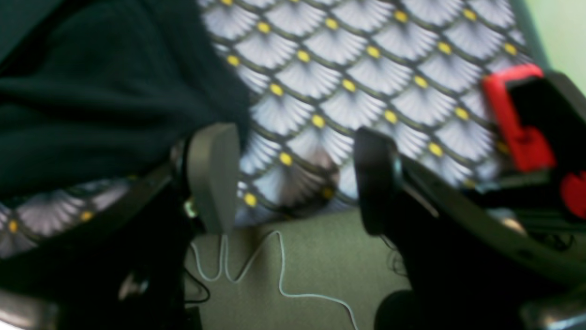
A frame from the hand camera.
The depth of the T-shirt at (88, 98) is 4.5 inches.
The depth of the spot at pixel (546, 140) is 5.0 inches.
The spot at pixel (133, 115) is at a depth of 4.6 inches.
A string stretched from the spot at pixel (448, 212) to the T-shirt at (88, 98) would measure 5.7 inches.
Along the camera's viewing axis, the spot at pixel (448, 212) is 2.5 inches out.
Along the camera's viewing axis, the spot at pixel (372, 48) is 5.7 inches out.
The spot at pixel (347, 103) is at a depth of 5.4 inches.
